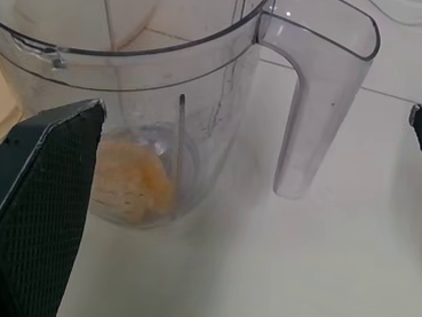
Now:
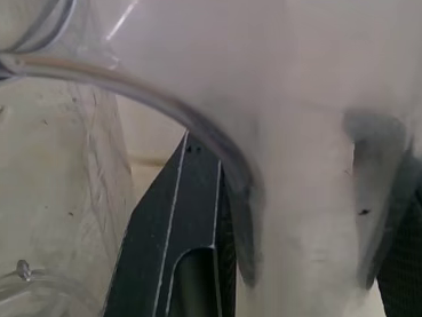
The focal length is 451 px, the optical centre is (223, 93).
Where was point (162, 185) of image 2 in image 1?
on the gripper
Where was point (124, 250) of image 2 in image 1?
on the gripper
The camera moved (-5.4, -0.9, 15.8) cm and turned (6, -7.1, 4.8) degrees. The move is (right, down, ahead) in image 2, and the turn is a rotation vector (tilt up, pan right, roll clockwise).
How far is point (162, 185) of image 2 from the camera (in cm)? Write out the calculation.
Match in image 1: it moves with the camera, so can't triangulate
Depth by eye ≈ 6.9 cm
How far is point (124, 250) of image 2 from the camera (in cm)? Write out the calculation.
Match in image 1: it moves with the camera, so can't triangulate
Depth by eye ≈ 6.2 cm
